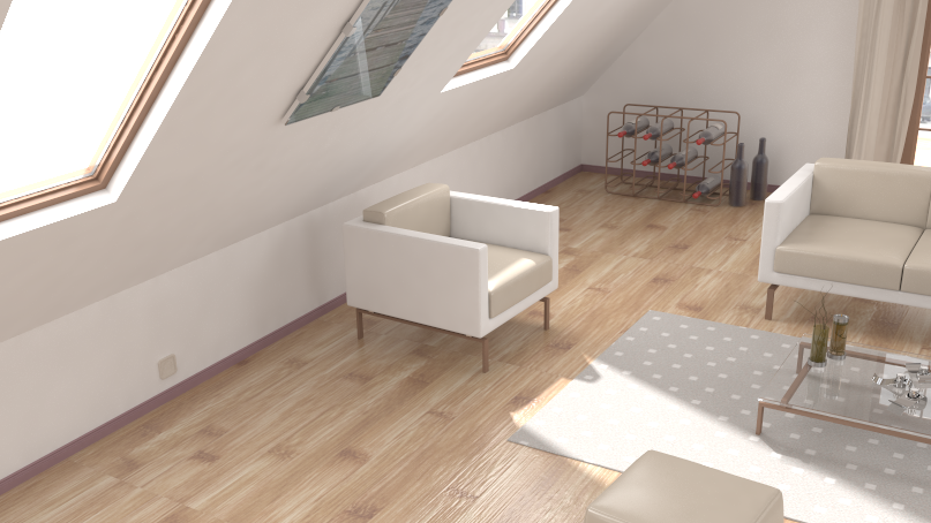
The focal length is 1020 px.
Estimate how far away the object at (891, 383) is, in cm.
411.4
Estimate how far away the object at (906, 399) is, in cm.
396.5
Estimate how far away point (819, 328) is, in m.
4.203
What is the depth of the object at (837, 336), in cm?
434.7
